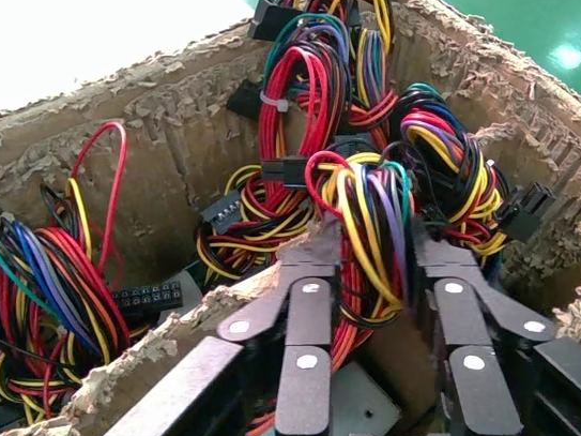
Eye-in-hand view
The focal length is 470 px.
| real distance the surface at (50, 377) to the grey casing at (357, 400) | 0.15 meters. |
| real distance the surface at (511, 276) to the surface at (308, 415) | 0.21 meters. |
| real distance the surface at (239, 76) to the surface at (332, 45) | 0.05 meters. |
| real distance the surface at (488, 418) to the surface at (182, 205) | 0.21 meters. |
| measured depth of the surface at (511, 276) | 0.25 meters. |
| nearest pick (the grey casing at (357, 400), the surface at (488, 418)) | The surface at (488, 418). |
